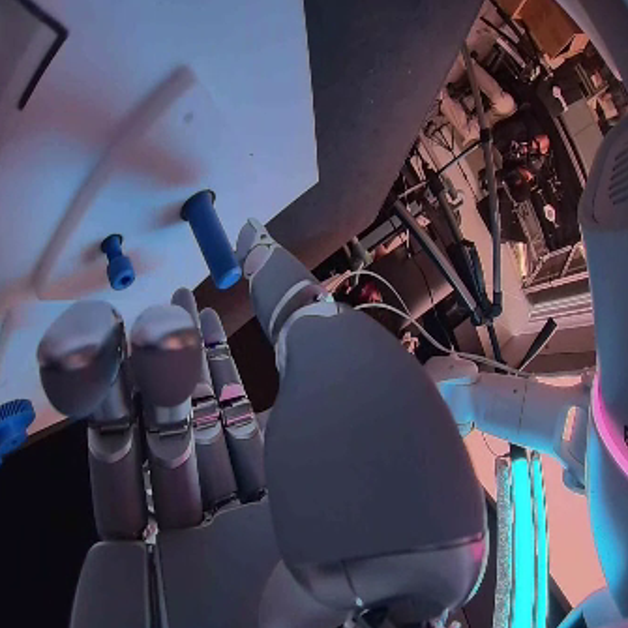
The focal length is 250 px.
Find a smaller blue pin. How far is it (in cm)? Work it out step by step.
Position in the image: (197, 210)
Edge pixels: (194, 195), (227, 287)
Span in the image = sqrt((227 - 194)^2 + (287 - 195)^2) = 98 px
True span: about 4.6 cm
Distance = focal length * true span / span in the image = 250 * 4.6 / 98 = 11.7 cm
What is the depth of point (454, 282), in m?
0.52
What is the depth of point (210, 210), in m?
0.13
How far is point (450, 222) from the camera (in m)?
0.53
